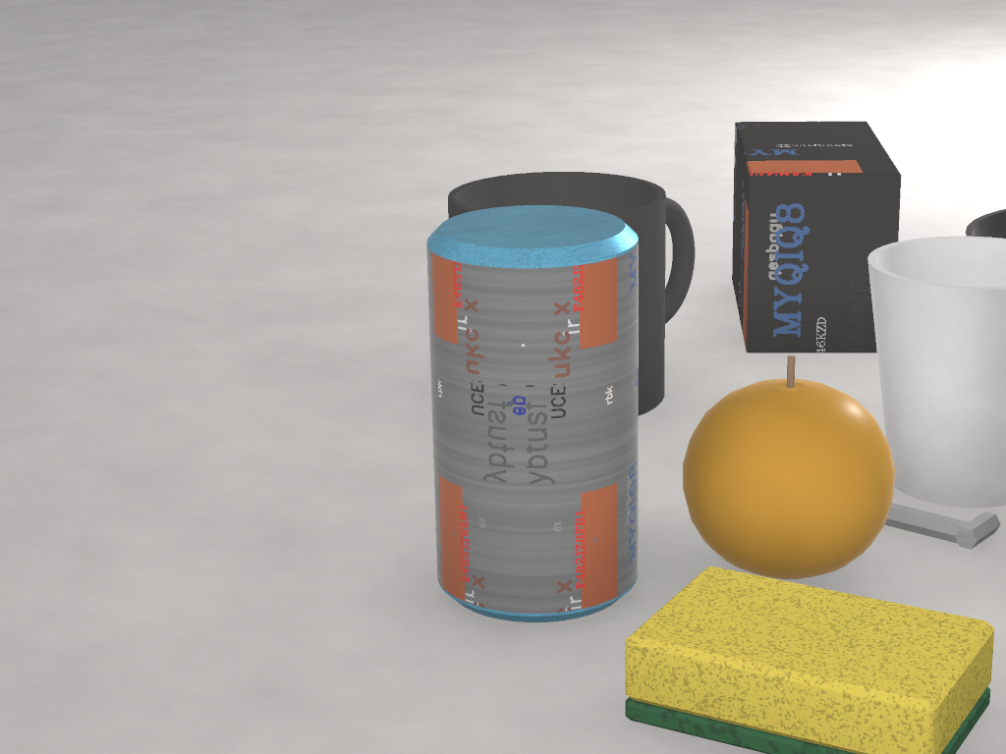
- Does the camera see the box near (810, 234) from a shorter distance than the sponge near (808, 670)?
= Nope.
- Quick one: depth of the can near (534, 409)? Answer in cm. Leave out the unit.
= 58.3
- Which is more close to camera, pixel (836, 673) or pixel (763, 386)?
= pixel (836, 673)
